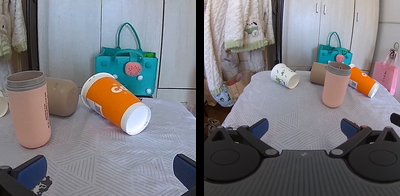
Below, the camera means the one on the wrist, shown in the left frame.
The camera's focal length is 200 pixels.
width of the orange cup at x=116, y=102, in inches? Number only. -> 2.7
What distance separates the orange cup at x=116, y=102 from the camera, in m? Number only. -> 0.349
